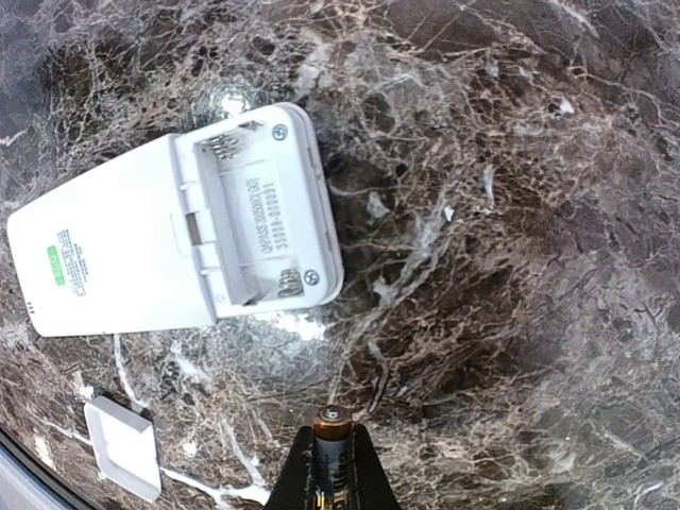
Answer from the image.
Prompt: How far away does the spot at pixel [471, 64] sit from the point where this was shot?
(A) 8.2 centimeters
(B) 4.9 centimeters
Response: A

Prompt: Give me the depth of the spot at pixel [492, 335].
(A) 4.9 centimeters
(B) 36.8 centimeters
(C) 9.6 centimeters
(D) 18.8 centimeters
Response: C

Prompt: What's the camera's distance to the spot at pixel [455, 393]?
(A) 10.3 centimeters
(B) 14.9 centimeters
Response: A

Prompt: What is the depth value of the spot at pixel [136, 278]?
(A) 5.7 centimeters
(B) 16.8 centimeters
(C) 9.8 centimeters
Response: C

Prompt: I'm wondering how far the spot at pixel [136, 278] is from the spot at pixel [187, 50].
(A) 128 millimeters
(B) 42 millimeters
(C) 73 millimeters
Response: C

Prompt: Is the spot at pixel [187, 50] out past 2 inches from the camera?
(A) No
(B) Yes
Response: B

